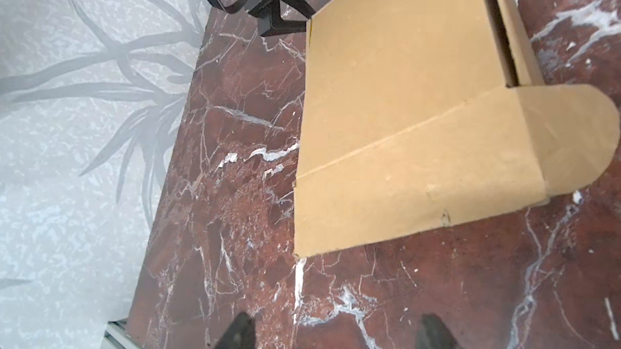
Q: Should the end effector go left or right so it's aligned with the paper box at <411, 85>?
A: right
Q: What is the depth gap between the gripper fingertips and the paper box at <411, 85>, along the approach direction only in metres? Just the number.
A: 0.131
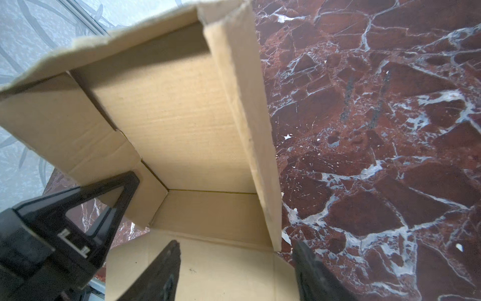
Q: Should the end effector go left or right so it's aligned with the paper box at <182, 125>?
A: left
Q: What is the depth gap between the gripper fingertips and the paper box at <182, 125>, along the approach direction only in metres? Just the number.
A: 0.072
